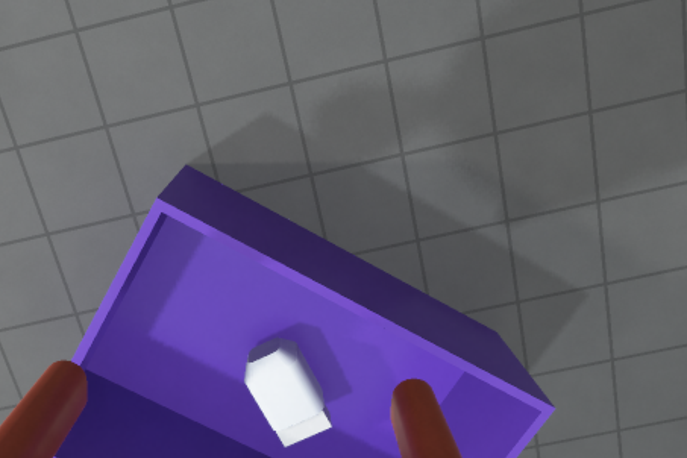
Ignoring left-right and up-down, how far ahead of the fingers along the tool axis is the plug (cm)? 6.1 centimeters
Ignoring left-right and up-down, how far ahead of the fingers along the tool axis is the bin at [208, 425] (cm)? 7.9 centimeters
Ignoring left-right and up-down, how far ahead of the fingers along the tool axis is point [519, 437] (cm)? 3.3 centimeters
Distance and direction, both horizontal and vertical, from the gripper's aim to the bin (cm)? left 2.3 centimeters / down 6.9 centimeters
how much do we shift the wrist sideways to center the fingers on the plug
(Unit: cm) right 1.3 centimeters
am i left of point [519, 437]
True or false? true
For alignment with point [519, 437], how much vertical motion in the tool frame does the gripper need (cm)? down 3.8 centimeters
